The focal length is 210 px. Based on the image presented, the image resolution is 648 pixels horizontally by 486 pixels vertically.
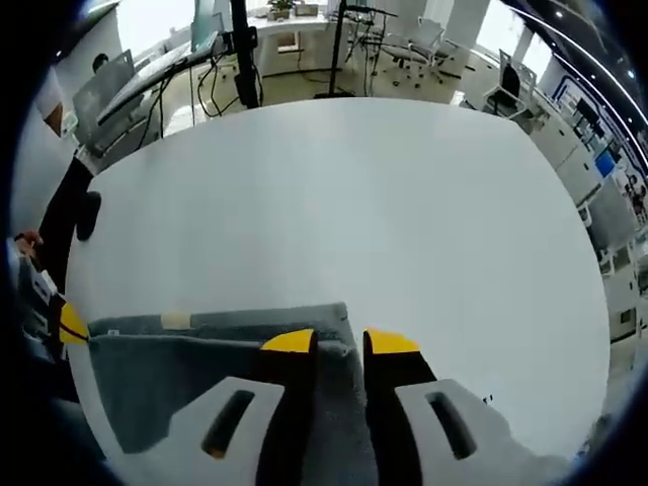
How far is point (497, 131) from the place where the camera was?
0.361 m

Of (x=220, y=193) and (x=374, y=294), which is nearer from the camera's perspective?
(x=374, y=294)

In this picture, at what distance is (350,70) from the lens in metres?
1.941

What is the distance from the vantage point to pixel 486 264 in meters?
0.201

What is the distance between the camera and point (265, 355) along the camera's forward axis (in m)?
0.074

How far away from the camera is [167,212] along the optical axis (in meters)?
0.201

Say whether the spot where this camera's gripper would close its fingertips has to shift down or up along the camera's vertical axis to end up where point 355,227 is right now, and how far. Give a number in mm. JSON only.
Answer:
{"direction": "up", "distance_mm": 64}

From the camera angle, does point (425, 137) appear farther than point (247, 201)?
Yes

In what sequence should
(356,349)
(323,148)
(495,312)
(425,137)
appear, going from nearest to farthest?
(356,349), (495,312), (323,148), (425,137)

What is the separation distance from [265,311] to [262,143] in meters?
0.212

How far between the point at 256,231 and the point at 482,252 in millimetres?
252

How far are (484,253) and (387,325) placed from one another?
0.487 ft

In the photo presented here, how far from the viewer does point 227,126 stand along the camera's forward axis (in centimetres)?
27.4

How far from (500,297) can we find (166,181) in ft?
1.477

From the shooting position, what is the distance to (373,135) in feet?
0.916

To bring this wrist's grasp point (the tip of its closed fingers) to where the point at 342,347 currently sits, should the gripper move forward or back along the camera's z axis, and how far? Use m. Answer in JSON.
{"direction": "forward", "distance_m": 0.022}

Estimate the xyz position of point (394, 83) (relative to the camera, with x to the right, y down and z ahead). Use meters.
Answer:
(0.668, -1.690, 1.851)

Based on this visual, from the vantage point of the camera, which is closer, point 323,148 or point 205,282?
point 205,282

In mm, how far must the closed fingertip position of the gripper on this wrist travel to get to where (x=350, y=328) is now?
45

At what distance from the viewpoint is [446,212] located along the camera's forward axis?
228 millimetres

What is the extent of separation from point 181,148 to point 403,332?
0.382 m

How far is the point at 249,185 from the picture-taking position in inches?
8.82

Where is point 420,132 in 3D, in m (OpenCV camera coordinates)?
(0.141, -0.169, 0.297)

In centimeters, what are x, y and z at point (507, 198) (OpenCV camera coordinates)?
(27.8, -6.0, 25.4)

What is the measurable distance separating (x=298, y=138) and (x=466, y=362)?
1.088 ft

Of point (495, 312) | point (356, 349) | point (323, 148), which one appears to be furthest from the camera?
point (323, 148)

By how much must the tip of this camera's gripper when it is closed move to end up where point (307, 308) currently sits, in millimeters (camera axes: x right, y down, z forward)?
(-34, 5, 44)
